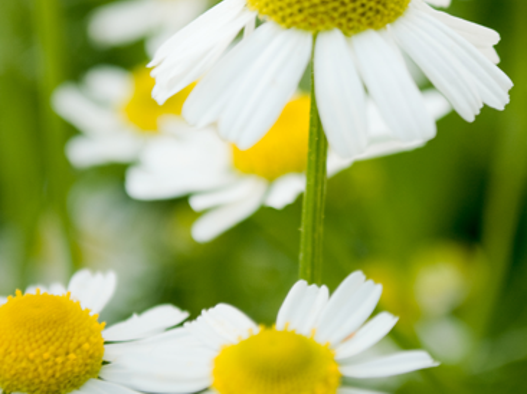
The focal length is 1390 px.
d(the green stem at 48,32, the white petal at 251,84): 45 millimeters.
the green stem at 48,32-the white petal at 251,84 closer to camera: The white petal.
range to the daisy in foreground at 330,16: 74 millimeters.
